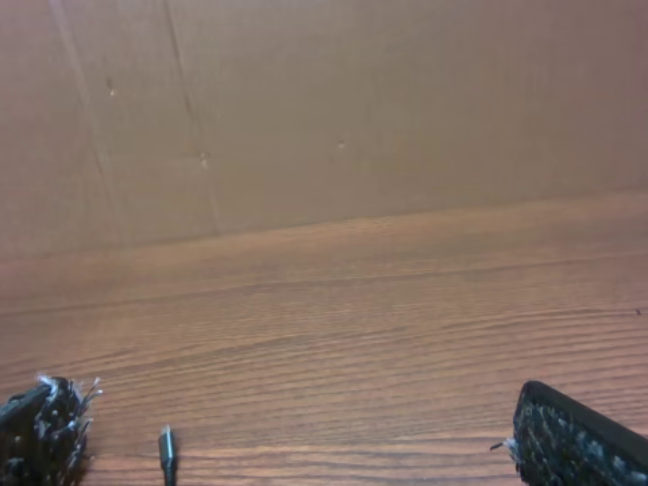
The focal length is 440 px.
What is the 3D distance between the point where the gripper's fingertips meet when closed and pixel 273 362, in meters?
0.298

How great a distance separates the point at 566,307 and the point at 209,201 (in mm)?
460

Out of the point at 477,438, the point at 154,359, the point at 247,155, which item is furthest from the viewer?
the point at 247,155

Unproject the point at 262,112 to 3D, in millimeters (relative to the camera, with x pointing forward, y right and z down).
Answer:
(575, -82, -172)

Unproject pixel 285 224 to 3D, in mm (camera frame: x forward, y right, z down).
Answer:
(643, -57, -27)

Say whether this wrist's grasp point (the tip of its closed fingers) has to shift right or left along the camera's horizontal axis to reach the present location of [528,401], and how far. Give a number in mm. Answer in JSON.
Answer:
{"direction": "right", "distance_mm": 47}

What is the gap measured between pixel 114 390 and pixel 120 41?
1.387ft

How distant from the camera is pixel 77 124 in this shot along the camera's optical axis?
58.0cm

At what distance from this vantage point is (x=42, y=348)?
0.438 meters

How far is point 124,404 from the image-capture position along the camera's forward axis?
1.165ft

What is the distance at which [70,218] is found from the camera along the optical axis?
63.8 centimetres

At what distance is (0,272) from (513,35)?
771 mm

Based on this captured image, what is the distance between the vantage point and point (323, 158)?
1.971 feet

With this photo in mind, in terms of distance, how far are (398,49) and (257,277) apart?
12.94 inches

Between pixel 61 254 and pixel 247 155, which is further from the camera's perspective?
pixel 61 254

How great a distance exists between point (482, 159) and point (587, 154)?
139mm

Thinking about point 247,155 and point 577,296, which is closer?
point 577,296

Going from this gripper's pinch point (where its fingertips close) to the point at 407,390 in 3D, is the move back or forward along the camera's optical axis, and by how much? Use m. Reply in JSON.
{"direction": "forward", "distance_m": 0.241}

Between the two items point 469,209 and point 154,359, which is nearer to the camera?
point 154,359

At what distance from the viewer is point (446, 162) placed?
604 mm

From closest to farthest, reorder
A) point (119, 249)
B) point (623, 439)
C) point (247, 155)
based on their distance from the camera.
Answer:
point (623, 439) < point (247, 155) < point (119, 249)

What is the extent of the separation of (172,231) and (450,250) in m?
0.398

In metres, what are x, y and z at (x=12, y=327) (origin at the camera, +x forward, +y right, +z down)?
(0.483, -0.357, 0.097)

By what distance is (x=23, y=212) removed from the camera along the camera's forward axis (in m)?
0.635

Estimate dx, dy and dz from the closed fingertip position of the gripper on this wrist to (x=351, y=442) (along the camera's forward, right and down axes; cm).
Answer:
(20.6, 2.3, 10.2)

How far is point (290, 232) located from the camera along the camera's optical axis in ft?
2.028

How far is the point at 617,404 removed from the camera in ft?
0.998
